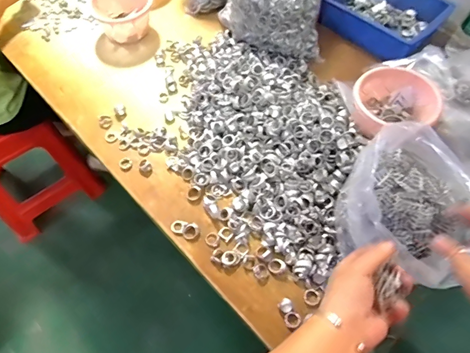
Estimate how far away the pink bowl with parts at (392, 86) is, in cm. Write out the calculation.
Edge pixels: (352, 102), (443, 102)
True size: about 17.1 cm
Size in pixels = 443 - 352 = 91 px
Focal length: about 360 px
Distance = focal length * true size / size in pixels = 360 * 17.1 / 91 = 67.6 cm
